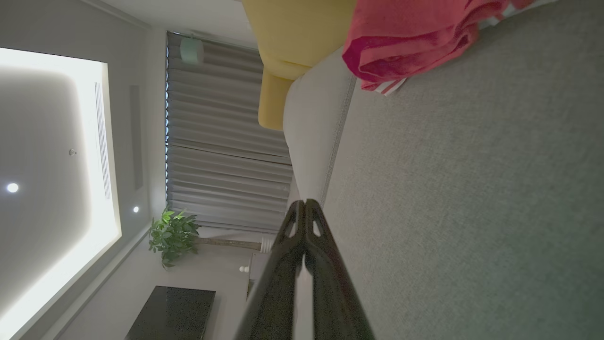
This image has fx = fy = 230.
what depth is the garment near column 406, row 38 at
The image puts the garment near column 406, row 38 at a depth of 14.9 centimeters.
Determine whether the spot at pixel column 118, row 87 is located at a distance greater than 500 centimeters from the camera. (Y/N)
N
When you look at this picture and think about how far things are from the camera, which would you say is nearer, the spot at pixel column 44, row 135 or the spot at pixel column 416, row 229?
In this photo, of the spot at pixel column 44, row 135 and the spot at pixel column 416, row 229, the one closer to the camera is the spot at pixel column 416, row 229.
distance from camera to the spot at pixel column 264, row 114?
The camera sees the spot at pixel column 264, row 114 at a depth of 273.4 centimeters.
